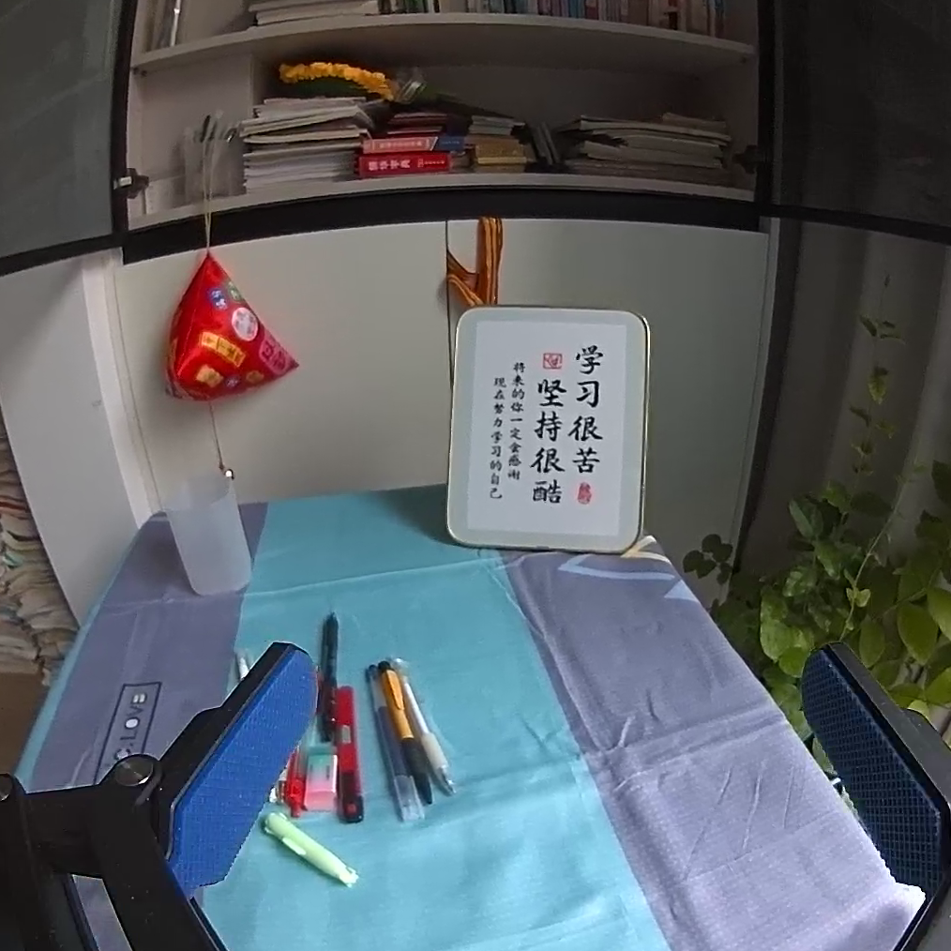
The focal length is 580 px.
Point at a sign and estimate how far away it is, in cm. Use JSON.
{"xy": [547, 402], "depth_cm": 56.2}
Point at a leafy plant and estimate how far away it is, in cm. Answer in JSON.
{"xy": [859, 584], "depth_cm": 60.5}
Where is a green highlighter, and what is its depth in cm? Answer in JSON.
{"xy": [276, 822], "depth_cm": 26.8}
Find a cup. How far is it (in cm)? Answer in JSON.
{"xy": [203, 512], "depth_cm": 43.9}
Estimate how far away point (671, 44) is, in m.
0.73
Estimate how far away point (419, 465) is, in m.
0.89
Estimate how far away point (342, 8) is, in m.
0.59
